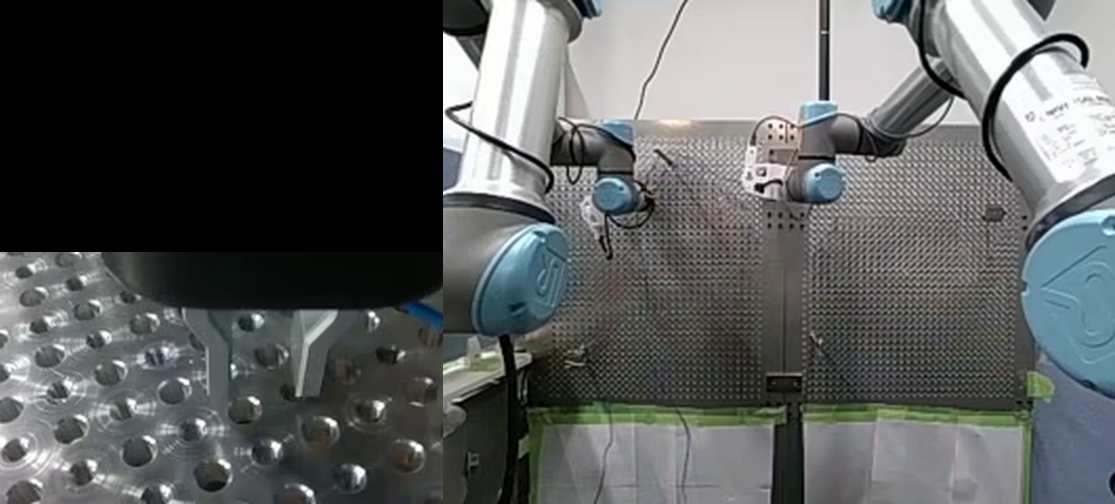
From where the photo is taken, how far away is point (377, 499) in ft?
0.440

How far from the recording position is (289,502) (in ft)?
0.448

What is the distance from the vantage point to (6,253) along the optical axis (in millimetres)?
206

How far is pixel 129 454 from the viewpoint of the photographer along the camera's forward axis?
0.150 meters

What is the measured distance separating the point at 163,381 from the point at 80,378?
0.93 inches

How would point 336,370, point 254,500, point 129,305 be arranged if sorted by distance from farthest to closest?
point 129,305, point 336,370, point 254,500

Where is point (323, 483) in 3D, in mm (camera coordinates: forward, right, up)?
(138, 23, -24)

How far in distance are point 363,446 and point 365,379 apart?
0.021m

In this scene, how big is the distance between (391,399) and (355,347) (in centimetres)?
2.0

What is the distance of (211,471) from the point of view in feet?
0.476

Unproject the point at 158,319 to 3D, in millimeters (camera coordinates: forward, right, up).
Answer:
(177, -19, 18)

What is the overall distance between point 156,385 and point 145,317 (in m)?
0.028

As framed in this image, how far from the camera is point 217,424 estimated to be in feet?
0.497

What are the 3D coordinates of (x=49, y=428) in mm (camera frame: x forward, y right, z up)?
(156, -45, -13)

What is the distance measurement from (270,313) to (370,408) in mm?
42

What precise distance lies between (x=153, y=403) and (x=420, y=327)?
7.7 cm

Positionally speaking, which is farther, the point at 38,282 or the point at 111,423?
the point at 38,282

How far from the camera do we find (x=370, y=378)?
15.6cm

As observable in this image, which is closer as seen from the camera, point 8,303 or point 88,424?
point 88,424

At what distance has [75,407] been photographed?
0.524 feet

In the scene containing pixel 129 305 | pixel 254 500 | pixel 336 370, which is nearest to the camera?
pixel 254 500

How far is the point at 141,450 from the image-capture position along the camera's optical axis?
0.151 meters

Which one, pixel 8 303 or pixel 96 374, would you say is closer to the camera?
pixel 96 374
